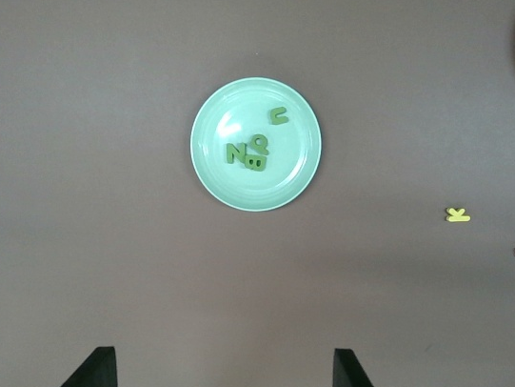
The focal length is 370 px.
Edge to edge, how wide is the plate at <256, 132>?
0.20 m
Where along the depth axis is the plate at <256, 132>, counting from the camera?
0.58 m
